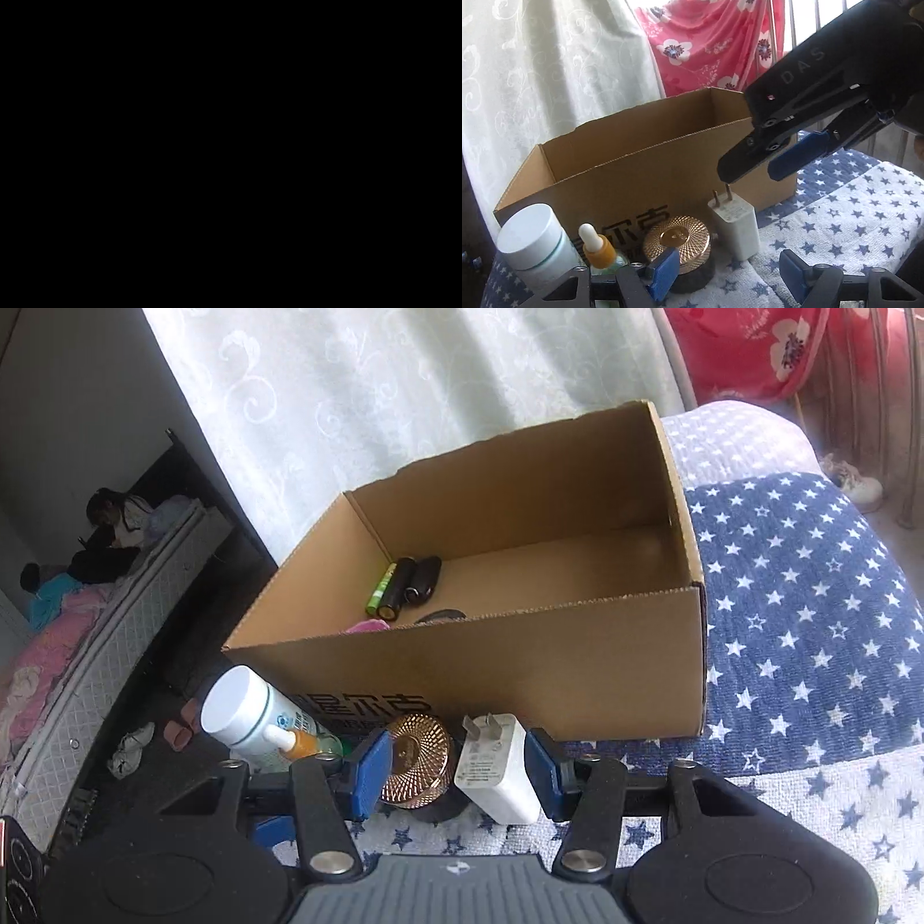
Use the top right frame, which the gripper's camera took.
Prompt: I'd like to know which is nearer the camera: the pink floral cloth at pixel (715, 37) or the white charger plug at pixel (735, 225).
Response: The white charger plug

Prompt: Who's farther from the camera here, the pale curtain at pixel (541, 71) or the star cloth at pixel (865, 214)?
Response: The pale curtain

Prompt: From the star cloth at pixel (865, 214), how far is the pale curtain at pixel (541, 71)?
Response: 1000 mm

